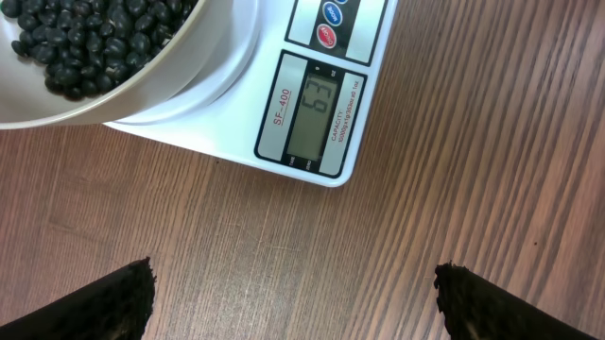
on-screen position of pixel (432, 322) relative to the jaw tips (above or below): Below.
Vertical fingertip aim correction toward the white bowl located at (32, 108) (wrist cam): Up.
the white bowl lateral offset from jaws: Left: 5 in.
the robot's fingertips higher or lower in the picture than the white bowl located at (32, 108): Lower.
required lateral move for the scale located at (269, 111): Left.
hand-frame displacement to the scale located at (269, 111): Left: 1 in / up: 1 in / forward: 4 in.
